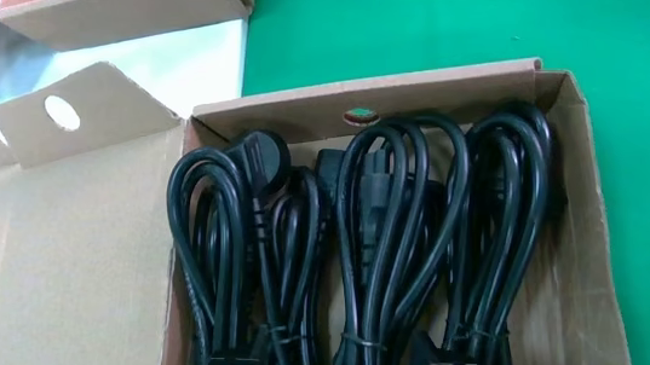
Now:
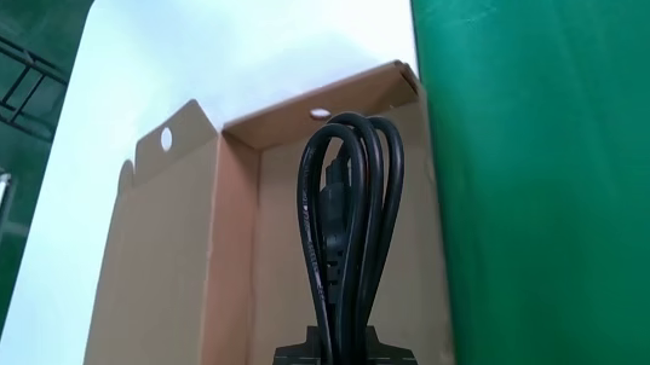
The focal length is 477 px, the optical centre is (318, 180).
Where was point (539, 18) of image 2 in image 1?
out of view
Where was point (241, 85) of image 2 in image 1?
out of view
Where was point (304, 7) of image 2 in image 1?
out of view
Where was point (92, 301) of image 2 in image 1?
out of view
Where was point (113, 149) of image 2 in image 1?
out of view
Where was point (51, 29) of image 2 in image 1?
out of view
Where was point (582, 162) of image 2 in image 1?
out of view
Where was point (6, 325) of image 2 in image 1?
out of view
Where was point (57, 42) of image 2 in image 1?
out of view
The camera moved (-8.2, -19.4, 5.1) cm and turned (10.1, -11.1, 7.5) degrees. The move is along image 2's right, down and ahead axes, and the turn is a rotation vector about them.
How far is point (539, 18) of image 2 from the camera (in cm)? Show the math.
Same point in image 1: out of view, so can't triangulate
Depth ≈ 35.2 cm
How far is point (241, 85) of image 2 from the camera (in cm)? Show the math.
Same point in image 1: out of view, so can't triangulate
Depth ≈ 49.2 cm
